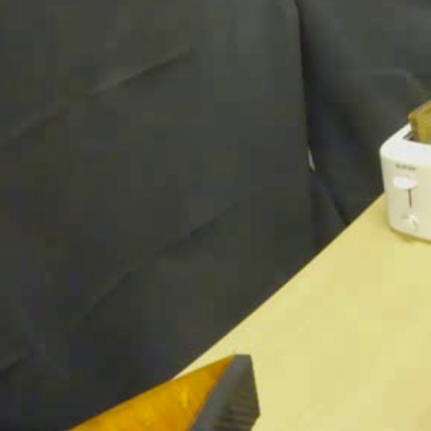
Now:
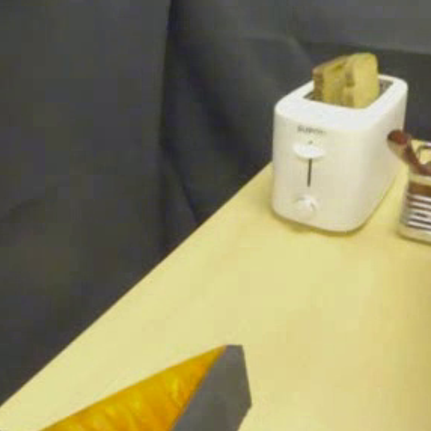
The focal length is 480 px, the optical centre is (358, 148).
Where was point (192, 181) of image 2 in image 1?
[341, 196]
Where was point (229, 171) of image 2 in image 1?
[369, 187]
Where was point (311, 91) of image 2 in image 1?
[409, 131]
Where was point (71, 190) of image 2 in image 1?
[237, 213]
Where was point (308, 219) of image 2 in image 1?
[414, 232]
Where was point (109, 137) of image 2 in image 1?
[265, 168]
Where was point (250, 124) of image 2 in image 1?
hidden
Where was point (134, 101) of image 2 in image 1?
[283, 137]
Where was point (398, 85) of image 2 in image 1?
out of view
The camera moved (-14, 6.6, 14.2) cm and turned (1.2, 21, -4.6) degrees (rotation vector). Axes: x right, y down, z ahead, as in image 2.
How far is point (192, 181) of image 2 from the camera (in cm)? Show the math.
Same point in image 1: (341, 196)
Lens distortion: too large to triangulate
Estimated depth ≈ 107.6 cm
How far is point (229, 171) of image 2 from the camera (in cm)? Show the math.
Same point in image 1: (369, 187)
Lens distortion: too large to triangulate
Estimated depth ≈ 107.4 cm
